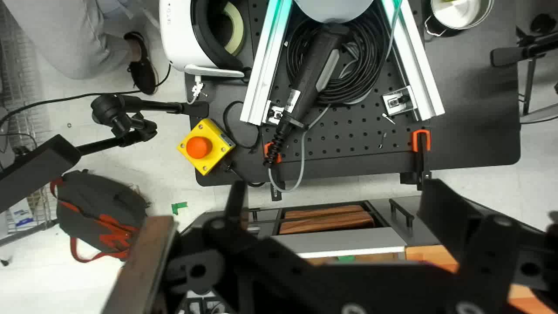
Give me the depth of the point at (416, 68). Round it.
54 cm
What's nearer the camera in this picture, the counter at (429, 255) or the point at (140, 178)?
the counter at (429, 255)
Measure the point at (234, 233) to the counter at (429, 255), straight line. Round it.
77 cm
the depth at the point at (234, 233)? Round it.
11 cm
How much distance separates the camera from the point at (498, 161)? Round it.
58 cm
